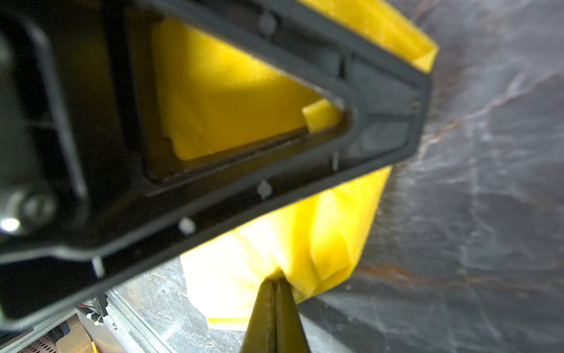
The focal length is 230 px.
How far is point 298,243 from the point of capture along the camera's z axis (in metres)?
0.078

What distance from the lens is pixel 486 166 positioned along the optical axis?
0.049 metres

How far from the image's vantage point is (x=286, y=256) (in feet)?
0.263

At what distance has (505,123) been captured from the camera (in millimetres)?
45

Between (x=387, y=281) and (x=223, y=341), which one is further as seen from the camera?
(x=223, y=341)

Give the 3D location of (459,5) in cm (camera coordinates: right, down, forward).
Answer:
(3.3, -3.0, 4.3)

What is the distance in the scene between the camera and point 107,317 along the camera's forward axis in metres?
0.365

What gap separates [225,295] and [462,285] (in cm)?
8.8

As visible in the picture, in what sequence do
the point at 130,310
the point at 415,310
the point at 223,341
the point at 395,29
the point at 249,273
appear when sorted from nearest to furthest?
the point at 395,29
the point at 415,310
the point at 249,273
the point at 223,341
the point at 130,310

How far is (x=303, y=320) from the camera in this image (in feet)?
0.323

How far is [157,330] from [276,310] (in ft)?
0.713

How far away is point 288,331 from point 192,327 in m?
0.137

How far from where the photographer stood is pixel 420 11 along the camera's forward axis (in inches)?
1.80

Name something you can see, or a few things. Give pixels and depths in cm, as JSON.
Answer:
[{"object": "napkin", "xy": [309, 242], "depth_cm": 7.8}]

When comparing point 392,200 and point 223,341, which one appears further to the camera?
point 223,341

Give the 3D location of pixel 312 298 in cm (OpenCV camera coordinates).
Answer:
(1.2, 4.3, 9.1)

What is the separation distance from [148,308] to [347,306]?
22.1 cm

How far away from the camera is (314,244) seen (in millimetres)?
78
